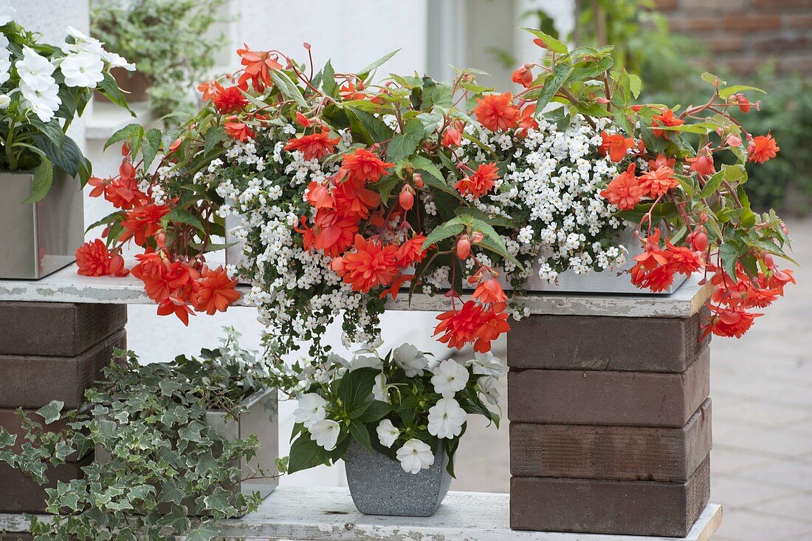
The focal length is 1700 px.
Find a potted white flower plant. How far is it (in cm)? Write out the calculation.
Position in the image: (391, 422)
Endpoints: (291, 445), (497, 400)
Size in pixels = sqrt((497 - 291)**2 + (445 - 400)**2) = 211 px
Real size ~ 28.3 cm
Depth = focal length * real size / size in pixels = 1700 * 28.3 / 211 = 228.0 cm
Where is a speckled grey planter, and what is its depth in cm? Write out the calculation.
Position in the image: (395, 484)
Endpoints: (347, 476), (446, 492)
Size in pixels = sqrt((446 - 347)**2 + (492 - 476)**2) = 100 px
Real size ~ 13.6 cm
Depth = focal length * real size / size in pixels = 1700 * 13.6 / 100 = 231.2 cm
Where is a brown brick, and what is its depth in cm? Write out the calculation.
Position in the image: (608, 396)
Endpoints: (508, 401), (709, 393)
Size in pixels = sqrt((709 - 508)**2 + (401 - 393)**2) = 201 px
Real size ~ 25.9 cm
Depth = focal length * real size / size in pixels = 1700 * 25.9 / 201 = 219.1 cm
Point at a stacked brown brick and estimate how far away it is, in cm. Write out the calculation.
Position in the image: (608, 425)
Endpoints: (603, 317), (615, 532)
Size in pixels = sqrt((615 - 603)**2 + (532 - 317)**2) = 215 px
Real size ~ 27.6 cm
Depth = focal length * real size / size in pixels = 1700 * 27.6 / 215 = 218.2 cm
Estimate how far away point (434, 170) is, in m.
2.049
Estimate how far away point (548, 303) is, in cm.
215.2
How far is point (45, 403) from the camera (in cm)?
229.9
